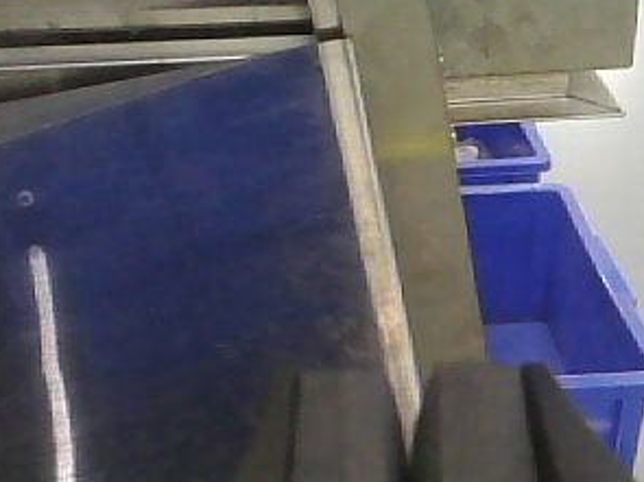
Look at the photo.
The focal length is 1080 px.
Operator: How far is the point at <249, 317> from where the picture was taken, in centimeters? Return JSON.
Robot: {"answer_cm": 37.0}
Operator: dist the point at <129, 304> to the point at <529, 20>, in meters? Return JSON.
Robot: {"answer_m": 0.312}
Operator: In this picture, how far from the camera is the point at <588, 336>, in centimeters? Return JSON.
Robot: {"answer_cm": 110.4}
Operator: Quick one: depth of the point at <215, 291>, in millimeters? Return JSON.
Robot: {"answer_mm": 387}
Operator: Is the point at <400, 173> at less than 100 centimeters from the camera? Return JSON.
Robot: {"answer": true}
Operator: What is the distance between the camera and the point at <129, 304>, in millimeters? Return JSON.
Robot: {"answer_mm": 392}
